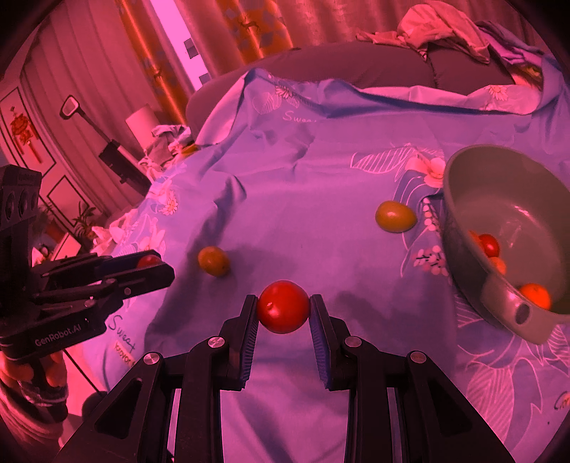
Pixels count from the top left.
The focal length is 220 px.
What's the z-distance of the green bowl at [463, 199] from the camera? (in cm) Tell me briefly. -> Looks like 17.9 cm.
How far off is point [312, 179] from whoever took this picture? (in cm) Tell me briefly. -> It's 30.5 cm away.
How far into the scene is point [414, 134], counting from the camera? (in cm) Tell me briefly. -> Point [414, 134] sits about 31.6 cm away.
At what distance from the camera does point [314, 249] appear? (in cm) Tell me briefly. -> Its depth is about 24.0 cm.
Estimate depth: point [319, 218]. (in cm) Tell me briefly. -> It's roughly 26.6 cm from the lens.
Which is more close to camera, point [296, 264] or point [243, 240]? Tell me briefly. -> That's point [296, 264].
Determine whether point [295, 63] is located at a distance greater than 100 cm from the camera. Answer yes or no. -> No.
